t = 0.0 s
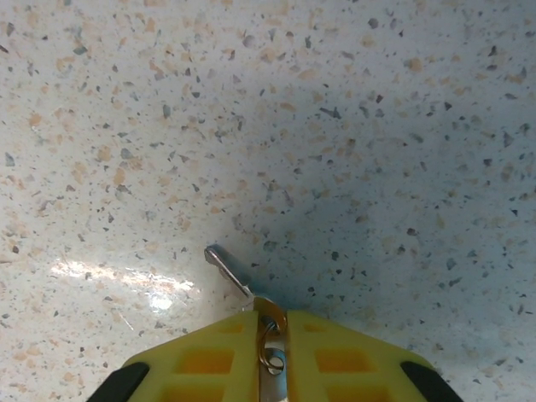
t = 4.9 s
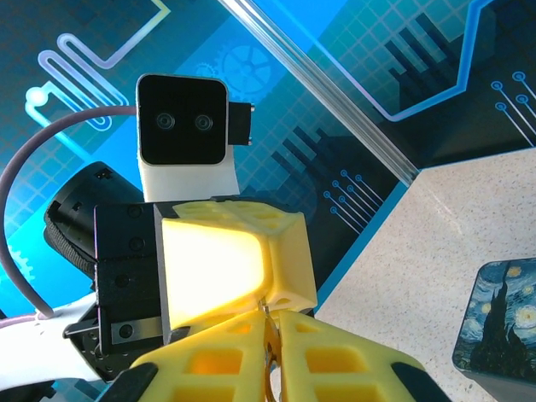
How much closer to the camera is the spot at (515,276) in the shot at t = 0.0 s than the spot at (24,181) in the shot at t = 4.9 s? 591 millimetres
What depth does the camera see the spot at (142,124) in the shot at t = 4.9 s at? 158 millimetres
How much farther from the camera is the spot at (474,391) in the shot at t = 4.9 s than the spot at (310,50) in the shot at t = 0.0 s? 280 millimetres
